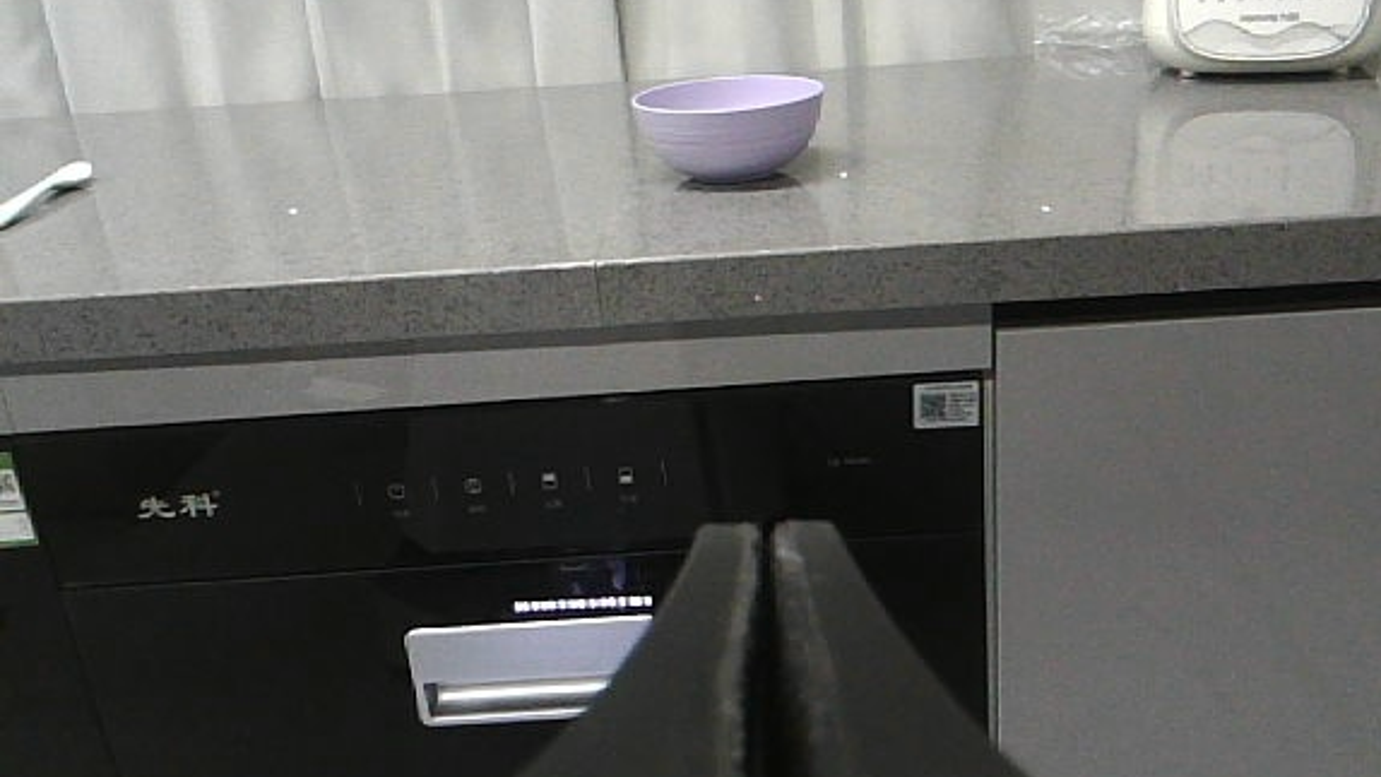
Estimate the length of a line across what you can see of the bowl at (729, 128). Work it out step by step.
Real span ≈ 11.6 cm
Opposite edges: (641, 128), (814, 128)
Span in the image = 814 - 641 = 173 px
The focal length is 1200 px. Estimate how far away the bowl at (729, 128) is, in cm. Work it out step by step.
Distance = focal length * real span / span in the image = 1200 * 11.6 / 173 = 80.5 cm
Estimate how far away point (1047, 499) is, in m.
0.744
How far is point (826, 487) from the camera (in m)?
0.748
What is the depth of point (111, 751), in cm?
82.0
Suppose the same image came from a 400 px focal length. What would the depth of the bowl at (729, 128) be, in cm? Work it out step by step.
Distance = focal length * real span / span in the image = 400 * 11.6 / 173 = 26.8 cm
